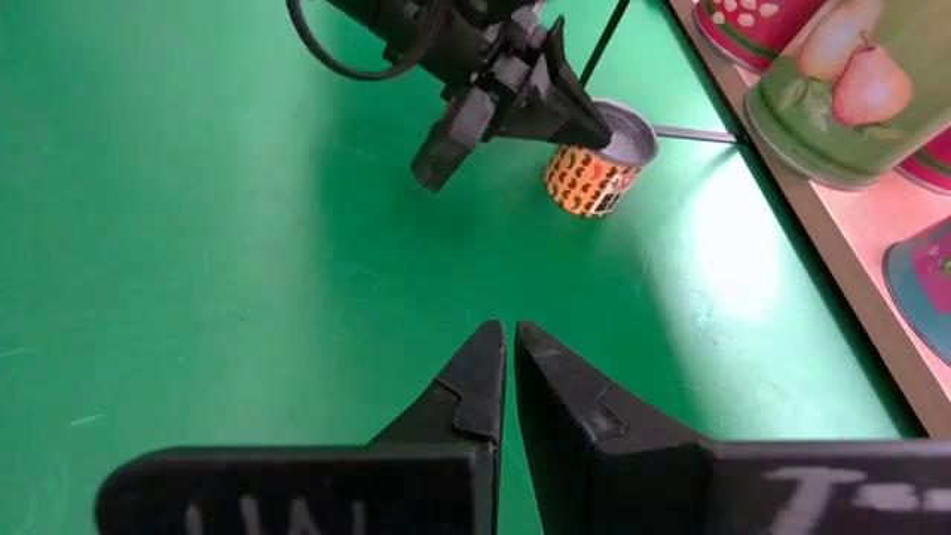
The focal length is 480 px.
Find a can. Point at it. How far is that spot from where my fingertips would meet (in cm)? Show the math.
Where the fingertips would meet: pixel (518, 346), depth ≈ 10.9 cm
Can: pixel (589, 176), depth ≈ 33.4 cm
Forward = object depth - fingertip depth = 33.4 - 10.9 = 22.5 cm
Right of the fingertips ≈ 7.1 cm
Down from the fingertips ≈ -8.0 cm
Straight-line distance = sqrt(forward^2 + right^2 + down^2) = sqrt(22.5^2 + 7.1^2 + (-8.0)^2) = 24.9 cm
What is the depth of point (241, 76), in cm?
34.9
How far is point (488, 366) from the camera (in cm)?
8.0
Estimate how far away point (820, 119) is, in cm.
19.0
